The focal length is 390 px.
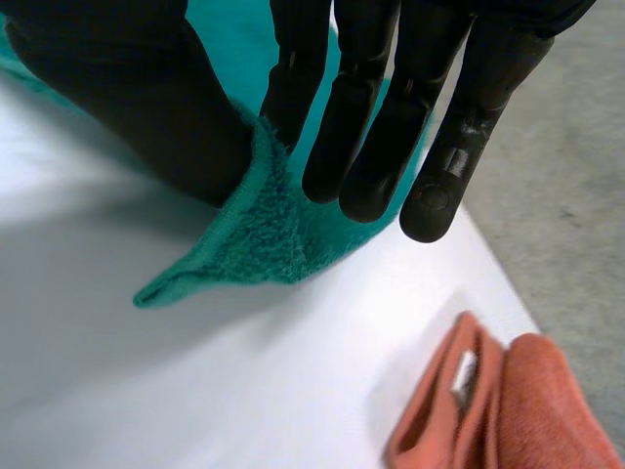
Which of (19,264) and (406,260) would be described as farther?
(406,260)

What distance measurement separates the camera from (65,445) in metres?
0.112

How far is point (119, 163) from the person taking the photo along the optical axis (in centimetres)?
17.0

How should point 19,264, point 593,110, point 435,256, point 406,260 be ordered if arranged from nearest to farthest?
1. point 19,264
2. point 406,260
3. point 435,256
4. point 593,110

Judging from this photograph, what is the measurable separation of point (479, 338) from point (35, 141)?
0.319 m

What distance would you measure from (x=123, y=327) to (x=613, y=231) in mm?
563

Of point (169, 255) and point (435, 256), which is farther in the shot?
point (435, 256)

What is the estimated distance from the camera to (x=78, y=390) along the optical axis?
0.120 metres

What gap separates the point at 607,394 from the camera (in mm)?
519

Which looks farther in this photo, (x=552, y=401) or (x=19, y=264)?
(x=552, y=401)

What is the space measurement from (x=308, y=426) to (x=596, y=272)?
494 mm

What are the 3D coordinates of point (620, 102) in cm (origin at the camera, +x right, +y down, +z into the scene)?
(36.5, -15.1, 44.6)

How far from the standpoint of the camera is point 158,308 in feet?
0.497

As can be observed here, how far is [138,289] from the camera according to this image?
0.490 feet

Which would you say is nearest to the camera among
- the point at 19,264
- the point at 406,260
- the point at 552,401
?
the point at 19,264

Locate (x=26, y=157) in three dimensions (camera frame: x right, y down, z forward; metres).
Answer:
(-0.106, -0.028, 0.143)

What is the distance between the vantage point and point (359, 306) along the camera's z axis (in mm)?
249

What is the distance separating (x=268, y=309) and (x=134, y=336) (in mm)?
68

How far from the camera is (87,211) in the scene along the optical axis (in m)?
0.150

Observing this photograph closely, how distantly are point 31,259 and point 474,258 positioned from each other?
1.519ft

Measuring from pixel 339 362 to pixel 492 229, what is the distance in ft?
1.409

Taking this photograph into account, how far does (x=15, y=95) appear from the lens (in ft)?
0.496

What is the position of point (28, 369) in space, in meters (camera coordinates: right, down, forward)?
(-0.084, 0.041, 0.114)
